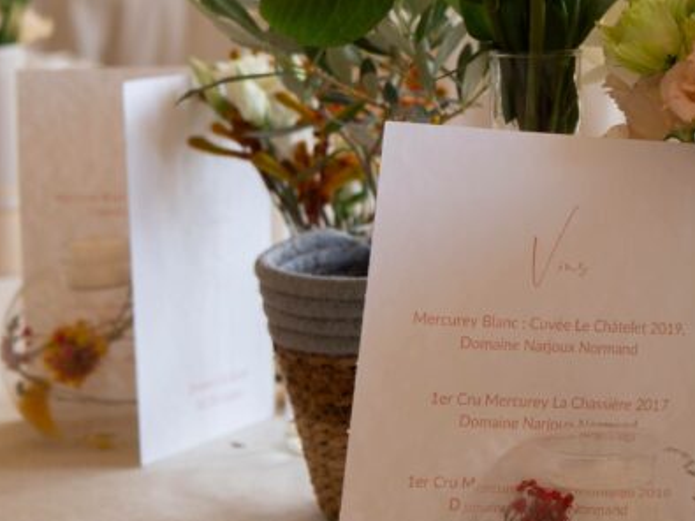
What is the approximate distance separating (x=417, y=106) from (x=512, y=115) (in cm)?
15

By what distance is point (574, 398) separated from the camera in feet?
2.67

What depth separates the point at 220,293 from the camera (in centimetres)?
124

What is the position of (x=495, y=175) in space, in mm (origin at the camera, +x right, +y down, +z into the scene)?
(66, -38, 806)

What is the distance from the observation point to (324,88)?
3.45 feet

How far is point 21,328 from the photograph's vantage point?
1306 mm

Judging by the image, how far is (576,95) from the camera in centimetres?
86

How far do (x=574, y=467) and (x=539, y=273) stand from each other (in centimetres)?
9

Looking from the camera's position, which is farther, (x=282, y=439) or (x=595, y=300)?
(x=282, y=439)

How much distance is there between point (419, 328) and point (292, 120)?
405mm

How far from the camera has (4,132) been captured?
1771 millimetres

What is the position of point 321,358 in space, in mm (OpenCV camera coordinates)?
(-14, 53, 1001)

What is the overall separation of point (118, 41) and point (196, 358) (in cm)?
430

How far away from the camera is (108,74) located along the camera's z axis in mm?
1308

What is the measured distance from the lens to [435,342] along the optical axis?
0.81 metres

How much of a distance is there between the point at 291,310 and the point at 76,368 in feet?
0.99

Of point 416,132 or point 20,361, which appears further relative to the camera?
point 20,361

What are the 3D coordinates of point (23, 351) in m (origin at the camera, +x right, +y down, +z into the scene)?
(-0.23, 0.06, 1.29)

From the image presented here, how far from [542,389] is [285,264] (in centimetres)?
27

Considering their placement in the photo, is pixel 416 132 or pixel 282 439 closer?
pixel 416 132

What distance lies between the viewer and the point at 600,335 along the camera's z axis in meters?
0.81
